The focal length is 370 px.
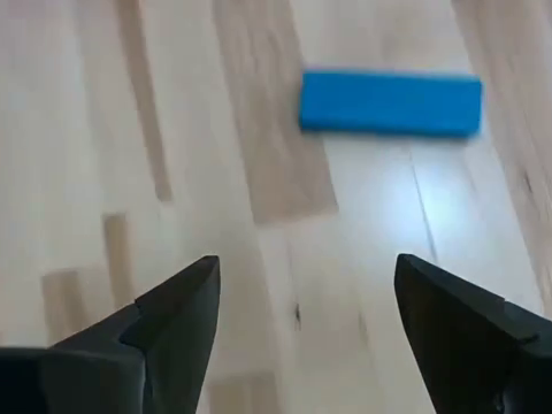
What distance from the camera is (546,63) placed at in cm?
19.7

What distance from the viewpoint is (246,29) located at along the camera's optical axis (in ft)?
0.72

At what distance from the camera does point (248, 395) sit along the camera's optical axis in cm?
19.3

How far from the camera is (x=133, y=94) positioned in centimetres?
22.1

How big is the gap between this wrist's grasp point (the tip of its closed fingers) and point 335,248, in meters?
0.09

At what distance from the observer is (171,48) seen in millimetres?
222

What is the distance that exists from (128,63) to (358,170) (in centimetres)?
15.1

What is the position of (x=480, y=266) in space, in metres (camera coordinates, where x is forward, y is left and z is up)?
(0.189, -0.103, -0.030)

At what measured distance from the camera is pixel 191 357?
0.263 feet

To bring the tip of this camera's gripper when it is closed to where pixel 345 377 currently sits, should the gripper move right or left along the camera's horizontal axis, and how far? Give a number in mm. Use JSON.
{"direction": "right", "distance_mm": 26}

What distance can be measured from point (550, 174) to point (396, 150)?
0.255 ft

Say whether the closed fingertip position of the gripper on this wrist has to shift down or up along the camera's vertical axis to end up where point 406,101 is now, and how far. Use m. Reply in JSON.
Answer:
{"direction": "up", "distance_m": 0.072}

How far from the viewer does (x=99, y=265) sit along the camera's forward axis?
21.0cm

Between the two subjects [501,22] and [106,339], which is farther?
[501,22]

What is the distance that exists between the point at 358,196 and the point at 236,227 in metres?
0.07

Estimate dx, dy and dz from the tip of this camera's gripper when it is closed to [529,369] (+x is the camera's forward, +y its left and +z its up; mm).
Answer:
(-52, -30, -6)

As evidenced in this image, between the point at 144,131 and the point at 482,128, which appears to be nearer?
the point at 482,128

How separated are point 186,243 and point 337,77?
0.12 m

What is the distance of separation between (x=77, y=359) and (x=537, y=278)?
210 mm

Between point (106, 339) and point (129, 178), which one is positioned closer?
point (106, 339)

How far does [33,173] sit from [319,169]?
6.74 inches

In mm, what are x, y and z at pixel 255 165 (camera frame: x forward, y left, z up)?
(208, 11, 23)

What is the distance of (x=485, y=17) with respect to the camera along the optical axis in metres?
0.20

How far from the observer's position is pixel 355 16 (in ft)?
0.69

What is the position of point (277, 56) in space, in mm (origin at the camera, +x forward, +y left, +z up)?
(214, -1, 86)
